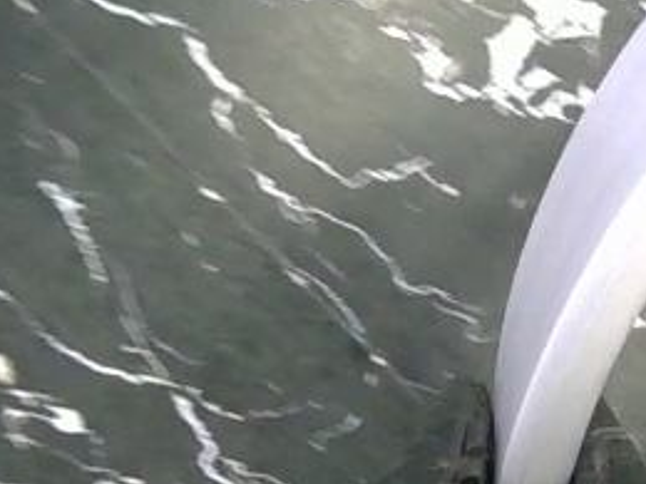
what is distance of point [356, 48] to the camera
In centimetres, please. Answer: 27.3 cm
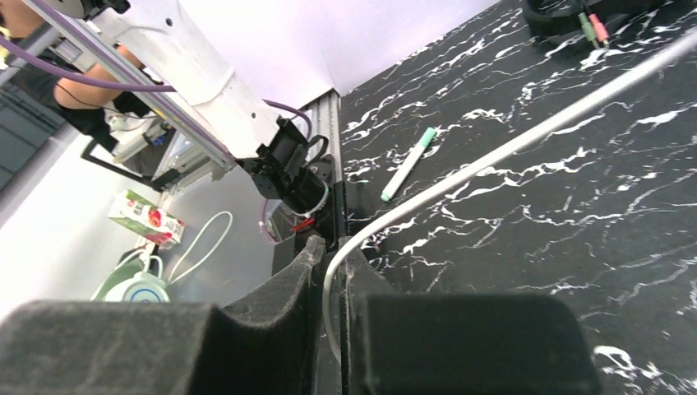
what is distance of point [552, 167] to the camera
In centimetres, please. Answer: 36.4 cm
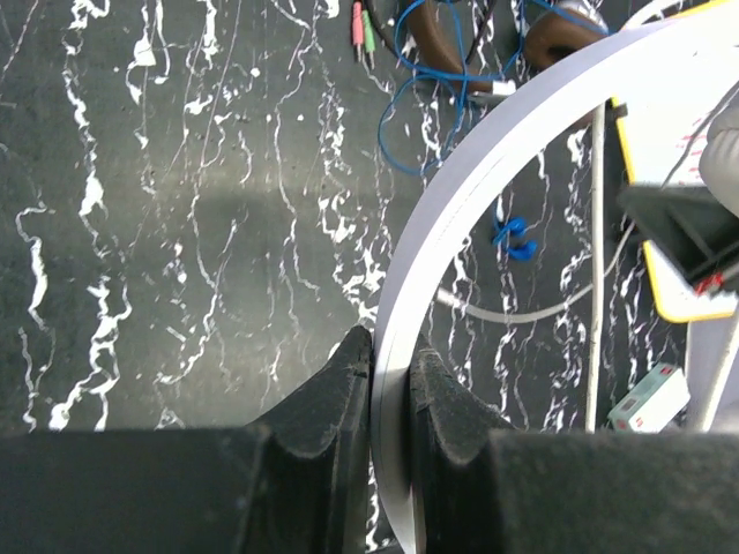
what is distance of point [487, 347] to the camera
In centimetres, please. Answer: 53.3 cm
